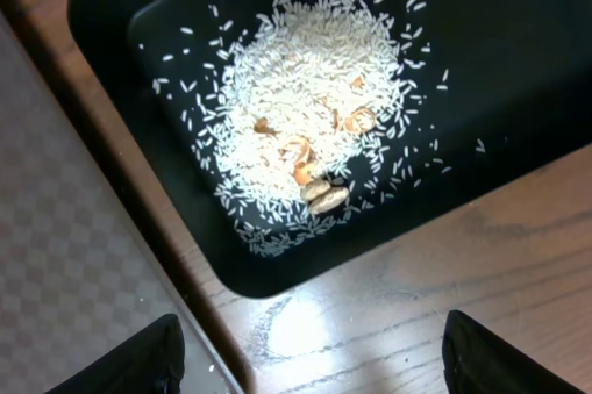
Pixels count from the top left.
The gripper tips — how far from the black tray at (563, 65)? Reply in plain English.
That's about 228 mm.
